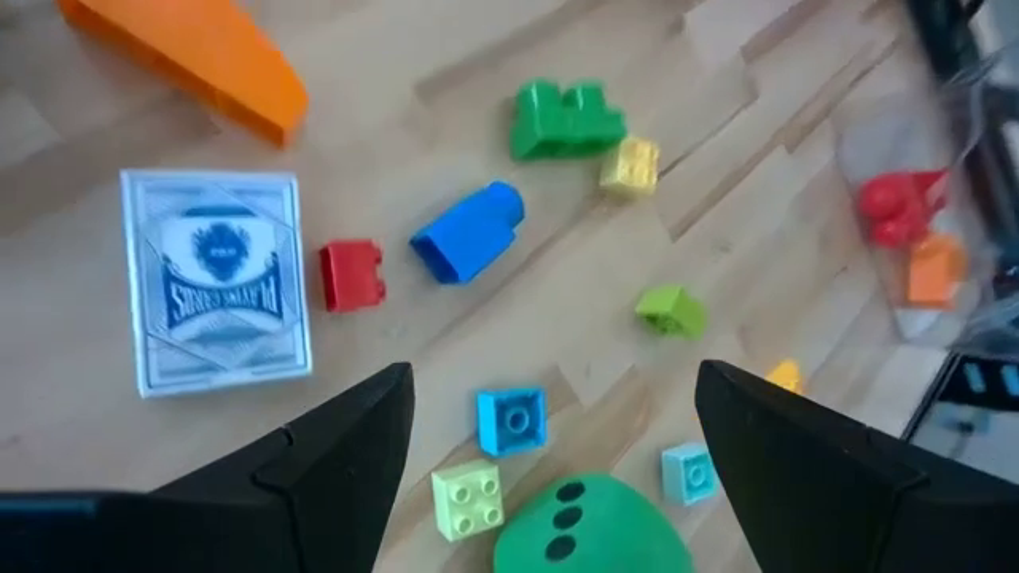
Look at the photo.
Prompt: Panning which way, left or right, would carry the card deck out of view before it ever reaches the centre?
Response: Right

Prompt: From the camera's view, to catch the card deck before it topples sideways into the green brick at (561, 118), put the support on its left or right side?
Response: Right

